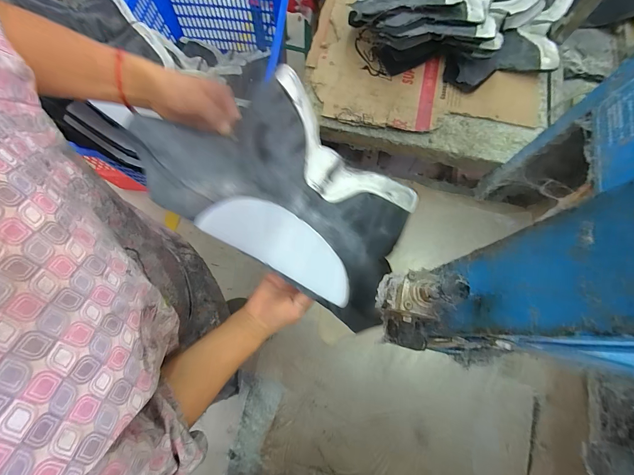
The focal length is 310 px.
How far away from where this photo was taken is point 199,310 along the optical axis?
0.615m

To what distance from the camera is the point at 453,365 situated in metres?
0.581

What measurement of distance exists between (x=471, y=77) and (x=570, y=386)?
0.583 meters

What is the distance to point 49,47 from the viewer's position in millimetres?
307

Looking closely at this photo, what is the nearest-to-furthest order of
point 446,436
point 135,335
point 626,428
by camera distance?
point 135,335
point 626,428
point 446,436

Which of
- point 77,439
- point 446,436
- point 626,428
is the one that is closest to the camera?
point 77,439

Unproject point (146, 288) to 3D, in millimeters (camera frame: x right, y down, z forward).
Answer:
(-158, 47, 288)

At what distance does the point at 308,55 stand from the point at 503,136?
1.446 feet

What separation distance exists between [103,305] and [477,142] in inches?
26.42

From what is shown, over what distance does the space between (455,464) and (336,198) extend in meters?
0.504

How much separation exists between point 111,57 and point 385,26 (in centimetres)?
50.4

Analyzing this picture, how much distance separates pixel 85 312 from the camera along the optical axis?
8.29 inches

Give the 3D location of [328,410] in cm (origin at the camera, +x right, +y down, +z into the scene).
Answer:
(2.0, 31.5, 57.4)

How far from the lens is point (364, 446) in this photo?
56.5 centimetres

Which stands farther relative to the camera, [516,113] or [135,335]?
[516,113]

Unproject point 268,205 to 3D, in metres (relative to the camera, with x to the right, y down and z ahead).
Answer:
(-0.060, -0.039, 0.380)

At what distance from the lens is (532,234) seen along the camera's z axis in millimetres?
169

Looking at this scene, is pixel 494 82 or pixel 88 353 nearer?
pixel 88 353

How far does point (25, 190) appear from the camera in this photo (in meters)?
0.202

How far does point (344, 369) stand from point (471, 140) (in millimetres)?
513

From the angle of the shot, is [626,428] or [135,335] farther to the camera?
[626,428]

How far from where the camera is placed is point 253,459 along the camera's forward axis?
1.800 feet

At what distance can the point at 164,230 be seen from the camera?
0.553m
